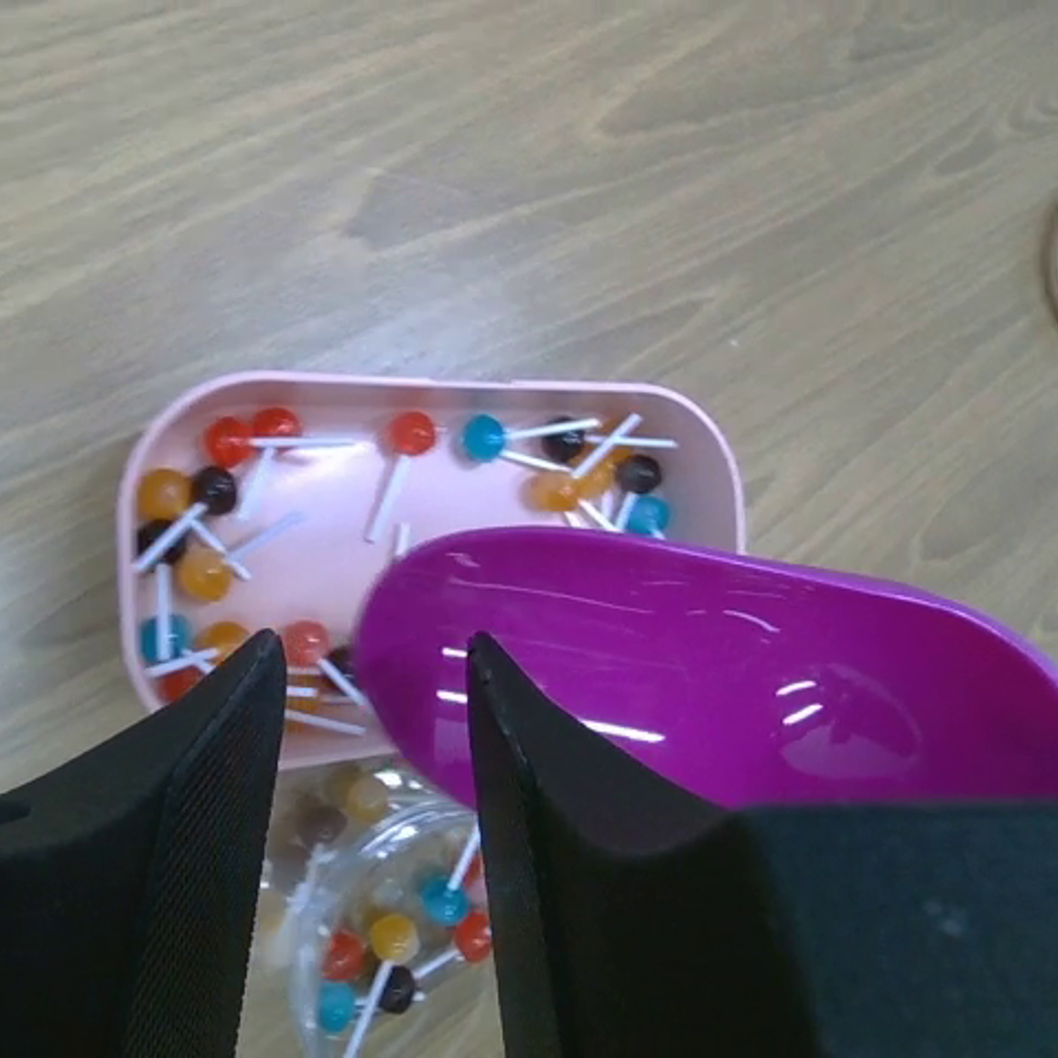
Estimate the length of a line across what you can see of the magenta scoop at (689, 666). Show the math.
True size ≈ 11.9 cm
Edge pixels: (355, 664), (1056, 670)
Apparent size = √((1056 − 355)² + (670 − 664)²) = 701 px
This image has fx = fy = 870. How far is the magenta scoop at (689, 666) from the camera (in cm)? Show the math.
Depth = focal length × true size ÷ apparent size = 870 × 11.9 ÷ 701 = 14.8 cm
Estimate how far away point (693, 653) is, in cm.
16.4
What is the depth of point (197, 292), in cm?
25.6
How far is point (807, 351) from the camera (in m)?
0.345
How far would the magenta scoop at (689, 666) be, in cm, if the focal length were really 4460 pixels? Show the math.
Depth = focal length × true size ÷ apparent size = 4460 × 11.9 ÷ 701 = 75.7 cm
